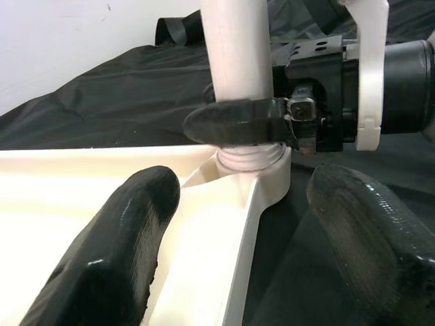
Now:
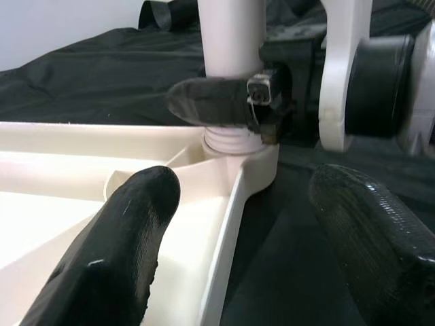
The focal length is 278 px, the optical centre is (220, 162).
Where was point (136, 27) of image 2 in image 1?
[153, 44]
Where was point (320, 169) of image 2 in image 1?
on the gripper
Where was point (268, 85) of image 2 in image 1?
moved
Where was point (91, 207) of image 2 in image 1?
hidden
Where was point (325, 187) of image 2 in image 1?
on the gripper
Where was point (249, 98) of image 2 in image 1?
moved
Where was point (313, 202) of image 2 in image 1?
on the gripper
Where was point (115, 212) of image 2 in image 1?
on the gripper
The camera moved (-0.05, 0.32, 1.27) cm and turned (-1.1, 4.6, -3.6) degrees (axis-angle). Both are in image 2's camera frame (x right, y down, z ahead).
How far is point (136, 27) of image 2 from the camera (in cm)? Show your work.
Match in image 1: (153, 44)
Lens distortion: small
Corrected for the turn = (153, 44) rotated by (1.1, -4.6, 3.6) degrees = (136, 30)
Parallax in y = 30 - 27 = 3 px, too small to triangulate
Depth by eye ≈ 68.9 cm
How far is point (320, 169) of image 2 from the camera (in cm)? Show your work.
Match in image 1: it moves with the camera, so can't triangulate
Depth by eye ≈ 9.7 cm
